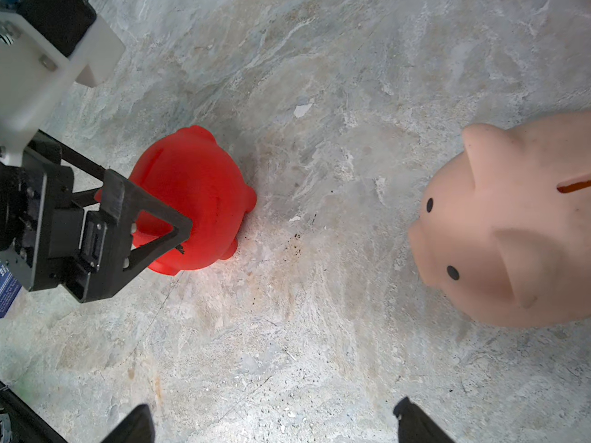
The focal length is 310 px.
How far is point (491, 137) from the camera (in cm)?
14.6
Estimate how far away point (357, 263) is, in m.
0.263
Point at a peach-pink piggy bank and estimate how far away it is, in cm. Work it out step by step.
Position in the image: (559, 241)
Edge pixels: (546, 117), (570, 320)
Apparent span = √((570 − 546)² + (320 − 117)²) = 204 px
Physical span ≈ 9.2 cm
Depth = focal length × physical span ÷ apparent span = 310 × 9.2 ÷ 204 = 14.0 cm
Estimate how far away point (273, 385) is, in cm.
26.6
